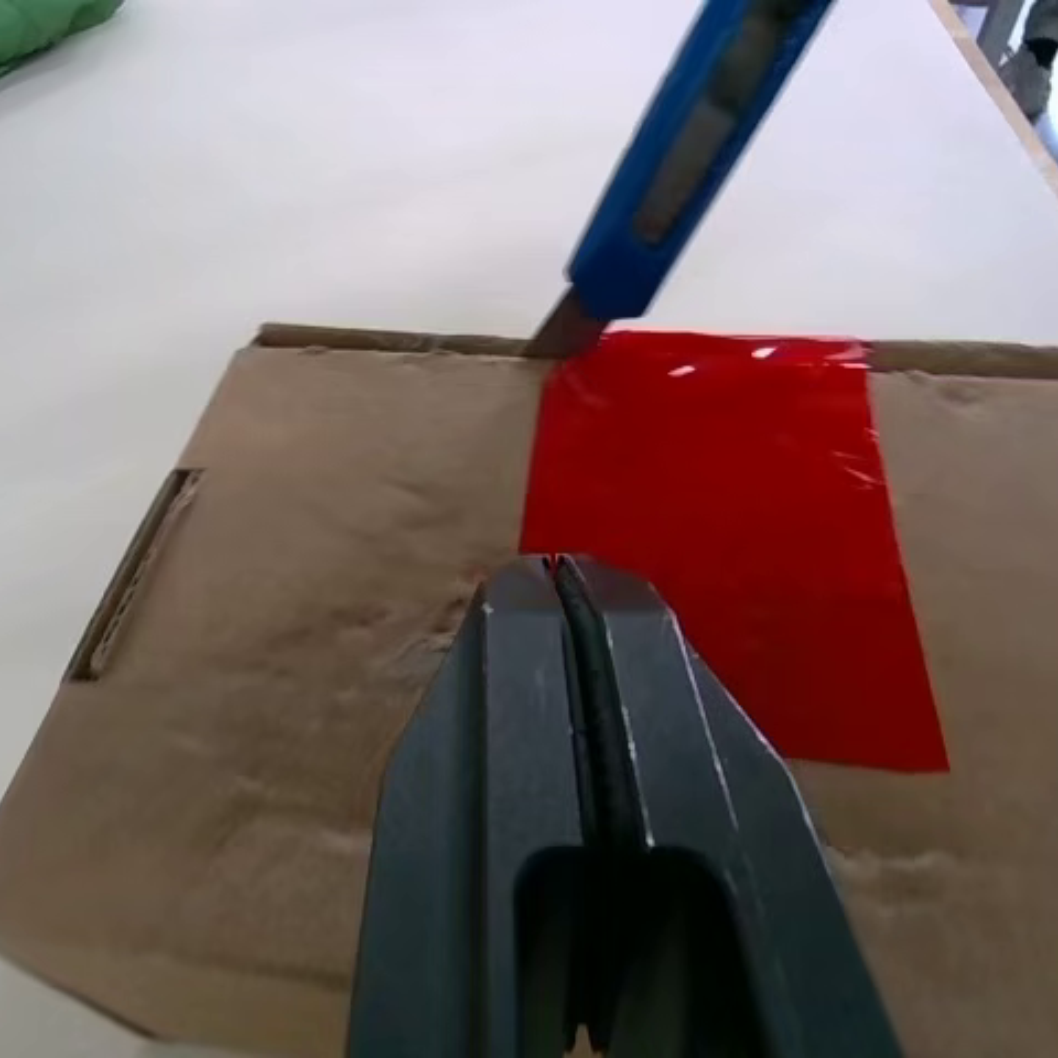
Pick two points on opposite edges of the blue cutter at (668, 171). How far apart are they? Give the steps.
Real size ~ 1.3 cm
Edge pixels: (628, 150), (711, 195)
Apparent size = sqrt((711 - 628)**2 + (195 - 150)**2) = 94 px
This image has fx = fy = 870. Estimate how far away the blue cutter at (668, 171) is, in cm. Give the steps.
Depth = focal length * real size / apparent size = 870 * 1.3 / 94 = 12.0 cm
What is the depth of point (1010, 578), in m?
0.109
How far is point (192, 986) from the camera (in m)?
0.084
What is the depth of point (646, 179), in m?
0.116
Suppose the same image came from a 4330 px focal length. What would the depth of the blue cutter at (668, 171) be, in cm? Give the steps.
Depth = focal length * real size / apparent size = 4330 * 1.3 / 94 = 59.9 cm
